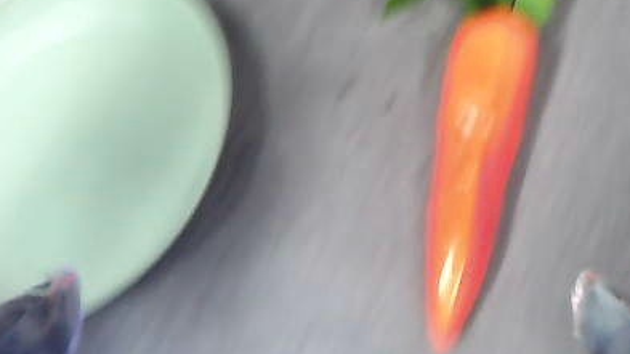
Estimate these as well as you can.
| Euclidean distance to the carrot at (478, 172) from fingertips | 18.0cm |
